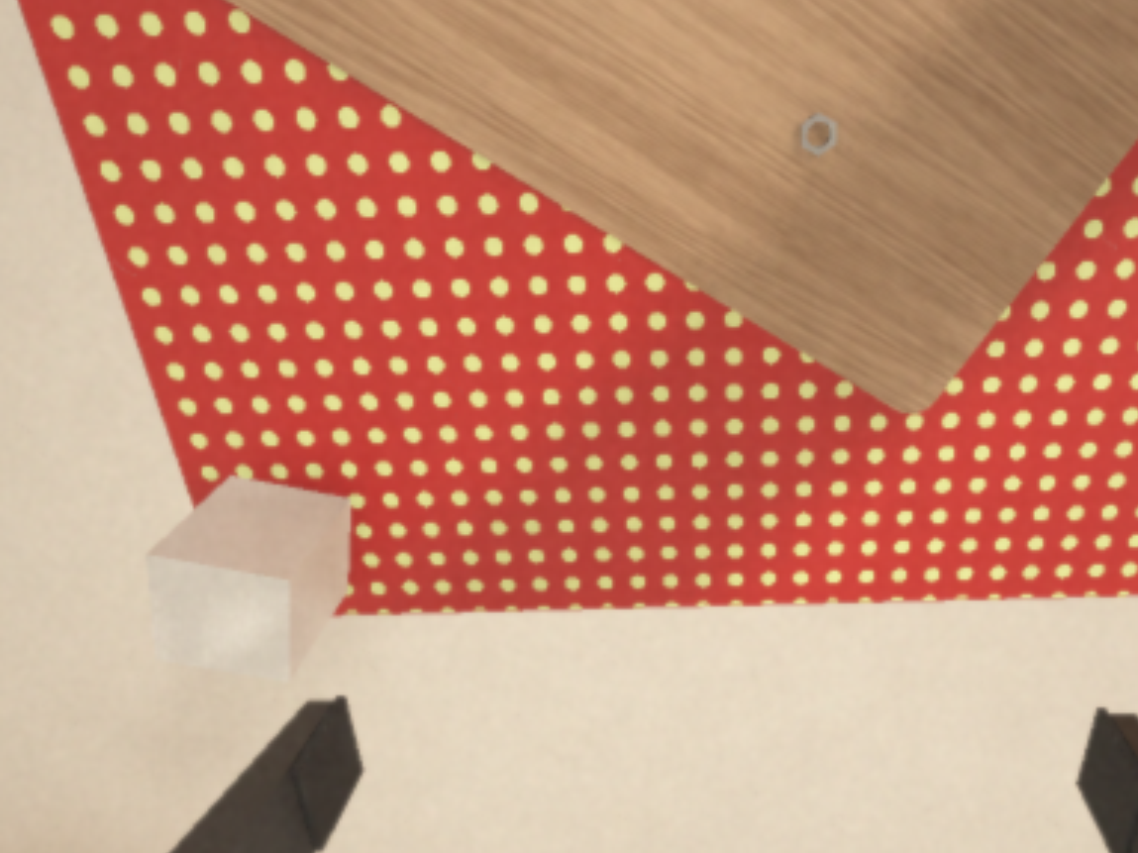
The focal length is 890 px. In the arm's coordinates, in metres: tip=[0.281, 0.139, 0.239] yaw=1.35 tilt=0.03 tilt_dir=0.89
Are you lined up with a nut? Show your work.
Nut: at (806, 126)
Going straight down, the gripper lands at: (706, 334)
Offset right in the image: about 0.028 m
Offset up in the image: about 0.061 m
Image right, in the arm's axes = (cos(yaw), sin(yaw)) = (cos(1.35), sin(1.35)) = (0.219, 0.976)
Image up, in the arm's axes = (-sin(yaw), cos(yaw)) = (-0.976, 0.219)
Move = offset right * image right + offset up * image up = 0.028 * (0.219, 0.976) + 0.061 * (-0.976, 0.219) = (-0.053, 0.041) m
Target = tip + move = (0.281, 0.139) + (-0.053, 0.041) = (0.228, 0.180) m
Distance to move = sqrt((-0.053)^2 + 0.041^2) = 0.067 m
Lined up (within 0.02 m)? 0.067 >= 0.02, so no
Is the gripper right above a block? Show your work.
Block: at (251, 578)
Going straight down, the gripper lands at: (706, 334)
Offset right in the image: about -0.137 m
Offset up in the image: about -0.057 m
Image right, in the arm's axes = (cos(yaw), sin(yaw)) = (cos(1.35), sin(1.35)) = (0.219, 0.976)
Image up, in the arm's axes = (-sin(yaw), cos(yaw)) = (-0.976, 0.219)
Move = offset right * image right + offset up * image up = -0.137 * (0.219, 0.976) + (-0.057) * (-0.976, 0.219) = (0.026, -0.146) m
Target = tip + move = (0.281, 0.139) + (0.026, -0.146) = (0.307, -0.007) m
Distance to move = sqrt(0.026^2 + (-0.146)^2) = 0.148 m
Lined up (within 0.02 m)? 0.148 >= 0.02, so no
